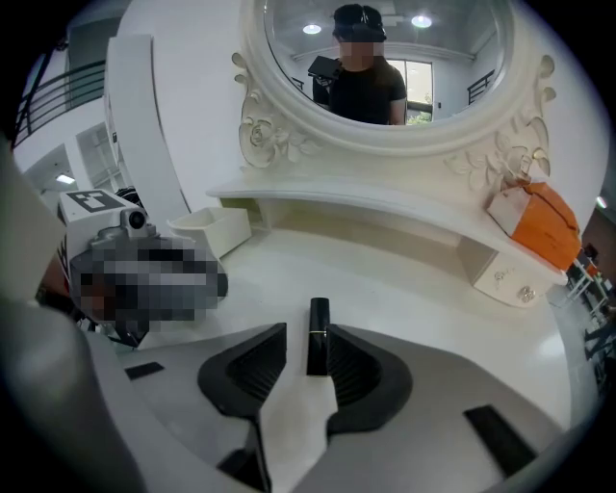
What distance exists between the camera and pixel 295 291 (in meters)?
0.182

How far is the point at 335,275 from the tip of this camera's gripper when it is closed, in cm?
10.2

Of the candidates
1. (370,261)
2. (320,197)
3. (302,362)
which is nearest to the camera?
(302,362)

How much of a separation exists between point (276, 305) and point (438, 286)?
0.221 m

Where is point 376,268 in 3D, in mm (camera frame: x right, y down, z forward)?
(100, 23, 199)

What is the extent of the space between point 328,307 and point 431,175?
26.5cm

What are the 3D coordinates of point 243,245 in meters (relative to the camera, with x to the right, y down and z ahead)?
(-0.123, -0.014, 0.267)

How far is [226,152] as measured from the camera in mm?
392

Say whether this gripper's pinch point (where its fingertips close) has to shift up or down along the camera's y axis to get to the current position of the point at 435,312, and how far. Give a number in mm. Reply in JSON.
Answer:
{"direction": "down", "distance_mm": 19}

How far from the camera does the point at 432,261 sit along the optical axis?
197mm

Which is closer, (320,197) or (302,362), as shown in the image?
(302,362)

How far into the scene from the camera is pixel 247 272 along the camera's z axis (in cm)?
21.3

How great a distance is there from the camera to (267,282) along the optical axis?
196 millimetres

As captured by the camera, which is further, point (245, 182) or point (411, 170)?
point (245, 182)

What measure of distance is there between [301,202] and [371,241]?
192 millimetres

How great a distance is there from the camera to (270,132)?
256 mm

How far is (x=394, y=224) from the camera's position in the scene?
0.876ft

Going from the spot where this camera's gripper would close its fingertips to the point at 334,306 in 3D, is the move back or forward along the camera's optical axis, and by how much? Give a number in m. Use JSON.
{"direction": "forward", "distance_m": 0.055}

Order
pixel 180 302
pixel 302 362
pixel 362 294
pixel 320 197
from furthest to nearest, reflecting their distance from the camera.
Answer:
pixel 320 197 → pixel 362 294 → pixel 302 362 → pixel 180 302

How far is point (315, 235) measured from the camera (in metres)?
0.275

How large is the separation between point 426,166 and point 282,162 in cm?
28.8

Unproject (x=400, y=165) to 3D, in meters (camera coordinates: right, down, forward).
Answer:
(0.158, -0.148, 0.201)

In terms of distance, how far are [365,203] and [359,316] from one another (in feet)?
0.434

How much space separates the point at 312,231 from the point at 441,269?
0.237 metres

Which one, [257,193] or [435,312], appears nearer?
[435,312]

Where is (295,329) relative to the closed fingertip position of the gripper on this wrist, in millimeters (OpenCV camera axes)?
(-7, 30, 38)

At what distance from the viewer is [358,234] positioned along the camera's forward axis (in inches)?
10.50
